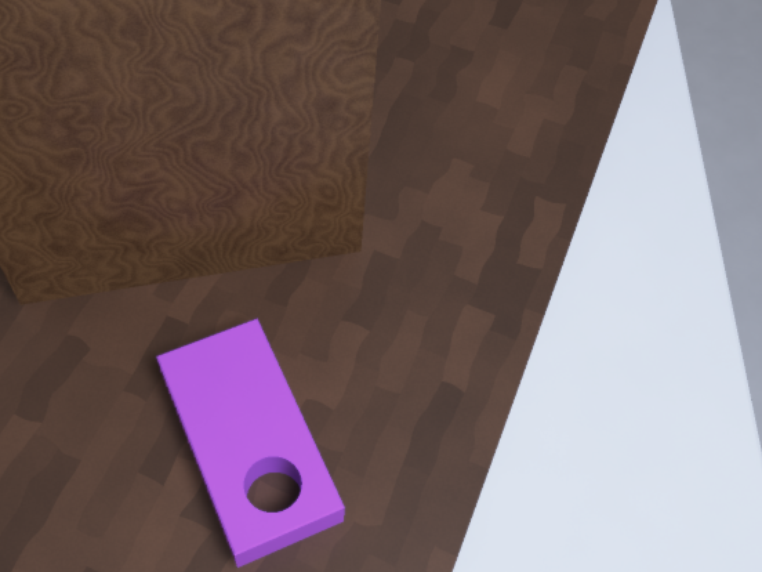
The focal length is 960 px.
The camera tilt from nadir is 31 degrees.
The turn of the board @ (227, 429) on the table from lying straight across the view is 64 degrees.
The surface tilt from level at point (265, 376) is 0 degrees.
